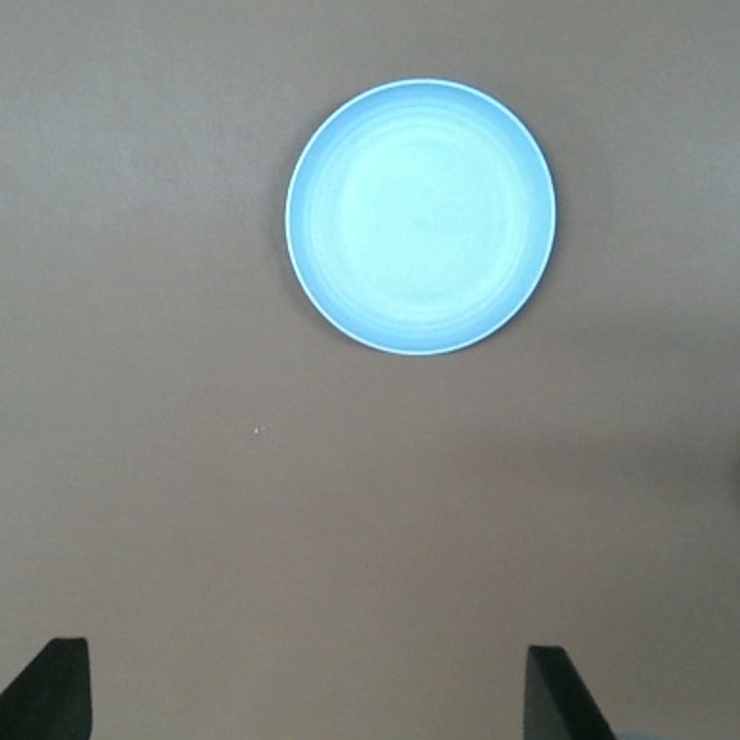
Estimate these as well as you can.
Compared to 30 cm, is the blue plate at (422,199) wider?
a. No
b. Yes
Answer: a
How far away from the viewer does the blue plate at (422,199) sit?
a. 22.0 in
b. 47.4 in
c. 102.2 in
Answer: a
